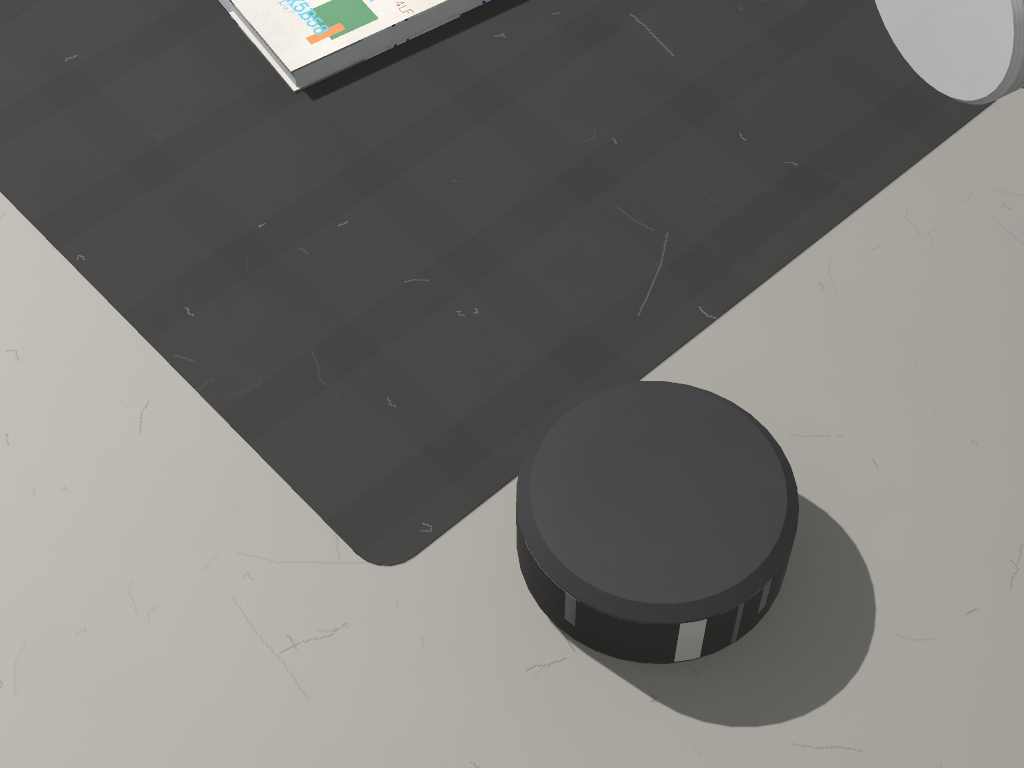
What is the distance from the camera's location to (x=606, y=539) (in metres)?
0.478

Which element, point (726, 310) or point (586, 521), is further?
point (726, 310)

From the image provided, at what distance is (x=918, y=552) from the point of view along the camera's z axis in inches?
20.24

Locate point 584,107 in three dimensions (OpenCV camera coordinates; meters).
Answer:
(0.028, -0.106, 0.627)

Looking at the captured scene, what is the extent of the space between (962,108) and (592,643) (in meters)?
0.273

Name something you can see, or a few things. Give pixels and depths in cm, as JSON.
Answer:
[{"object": "can", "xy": [655, 521], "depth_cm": 48.1}]

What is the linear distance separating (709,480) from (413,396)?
0.372 feet

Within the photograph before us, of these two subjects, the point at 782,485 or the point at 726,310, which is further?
the point at 726,310

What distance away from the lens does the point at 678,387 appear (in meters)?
0.509

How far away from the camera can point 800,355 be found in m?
0.559

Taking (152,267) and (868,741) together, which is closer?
(868,741)

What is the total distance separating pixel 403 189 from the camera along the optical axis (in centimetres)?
60.4

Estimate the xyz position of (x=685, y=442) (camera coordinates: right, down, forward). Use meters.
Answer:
(0.053, 0.018, 0.497)

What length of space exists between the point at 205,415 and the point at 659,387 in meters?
0.154

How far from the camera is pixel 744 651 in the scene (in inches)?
19.49

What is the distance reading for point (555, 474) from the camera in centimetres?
49.1

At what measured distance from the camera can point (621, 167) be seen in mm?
609

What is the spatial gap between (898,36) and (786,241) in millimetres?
134
